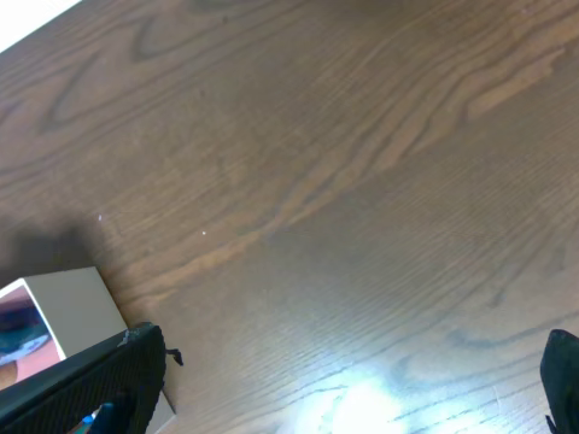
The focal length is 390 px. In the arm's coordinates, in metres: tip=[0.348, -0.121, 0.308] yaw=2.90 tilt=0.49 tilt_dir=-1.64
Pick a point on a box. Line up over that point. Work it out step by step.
Box: pixel (69, 295)
Spot straight below the gripper: (377, 265)
Gap right in the image: about -0.301 m
Gap up in the image: about -0.031 m
Image right, in the arm's axes = (cos(yaw), sin(yaw)) = (cos(2.90), sin(2.90)) = (-0.971, 0.239)
Image up, in the arm's axes = (-sin(yaw), cos(yaw)) = (-0.239, -0.971)
Move = gap right * image right + gap up * image up = -0.301 * (-0.971, 0.239) + (-0.031) * (-0.239, -0.971) = (0.300, -0.042) m
Target = tip + move = (0.348, -0.121) + (0.300, -0.042) = (0.648, -0.163) m
Length of the move = sqrt(0.300^2 + (-0.042)^2) = 0.303 m
Lined up already (within 0.02 m)? 0.303 >= 0.02, so no
